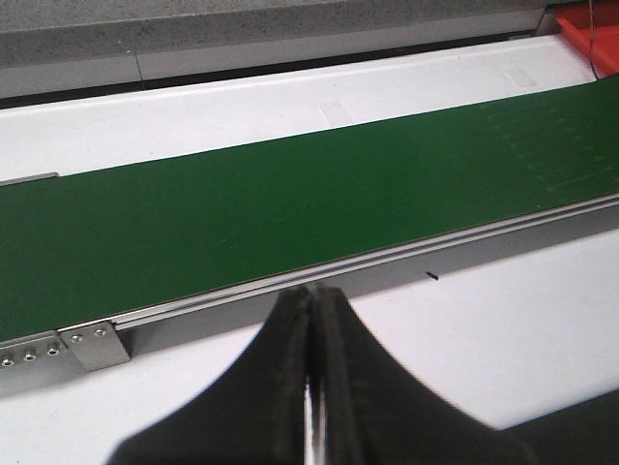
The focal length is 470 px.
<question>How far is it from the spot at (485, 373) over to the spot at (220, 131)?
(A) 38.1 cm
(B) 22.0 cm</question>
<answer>(A)</answer>
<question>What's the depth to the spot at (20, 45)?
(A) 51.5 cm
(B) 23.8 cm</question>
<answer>(A)</answer>
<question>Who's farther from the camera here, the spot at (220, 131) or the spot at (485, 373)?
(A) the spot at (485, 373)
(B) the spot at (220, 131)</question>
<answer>(B)</answer>
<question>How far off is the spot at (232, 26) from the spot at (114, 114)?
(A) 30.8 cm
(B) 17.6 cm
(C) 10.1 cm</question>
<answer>(B)</answer>
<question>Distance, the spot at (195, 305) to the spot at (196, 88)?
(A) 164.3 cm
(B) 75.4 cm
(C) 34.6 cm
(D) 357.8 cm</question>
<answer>(C)</answer>
